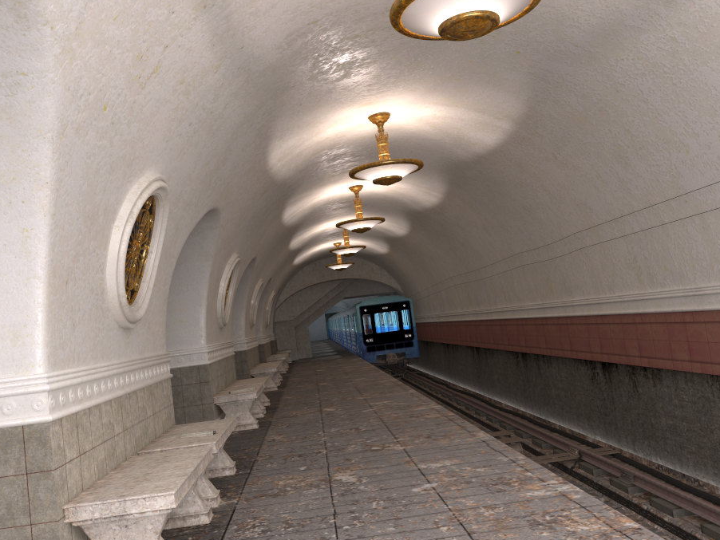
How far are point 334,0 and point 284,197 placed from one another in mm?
6647

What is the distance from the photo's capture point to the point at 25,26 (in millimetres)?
3058

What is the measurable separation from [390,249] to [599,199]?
14.3m

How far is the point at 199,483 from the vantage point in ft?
18.2

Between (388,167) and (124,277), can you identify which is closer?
(124,277)

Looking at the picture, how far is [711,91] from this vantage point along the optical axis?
238 inches

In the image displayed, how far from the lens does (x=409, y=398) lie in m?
11.2

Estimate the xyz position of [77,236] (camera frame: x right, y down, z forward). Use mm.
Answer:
(-1708, -202, 4225)

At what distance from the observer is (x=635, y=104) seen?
698cm

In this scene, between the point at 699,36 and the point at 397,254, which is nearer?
the point at 699,36

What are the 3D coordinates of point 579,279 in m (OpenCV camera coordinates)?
(3.29, 0.14, 10.74)

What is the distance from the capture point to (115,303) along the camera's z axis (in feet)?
16.6

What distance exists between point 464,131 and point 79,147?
6895 mm

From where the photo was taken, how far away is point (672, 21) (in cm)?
566

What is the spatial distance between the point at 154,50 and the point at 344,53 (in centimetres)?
302

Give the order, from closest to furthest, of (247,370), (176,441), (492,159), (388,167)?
(176,441), (388,167), (492,159), (247,370)

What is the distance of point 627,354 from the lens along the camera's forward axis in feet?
31.1

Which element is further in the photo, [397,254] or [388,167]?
[397,254]

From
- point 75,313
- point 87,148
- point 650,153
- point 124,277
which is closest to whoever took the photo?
point 87,148

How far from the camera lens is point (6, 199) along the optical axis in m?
3.69

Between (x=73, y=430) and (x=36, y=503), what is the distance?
489 mm

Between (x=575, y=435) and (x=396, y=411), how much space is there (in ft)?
12.5

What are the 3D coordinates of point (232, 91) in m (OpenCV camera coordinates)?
(-1.09, -1.54, 6.04)
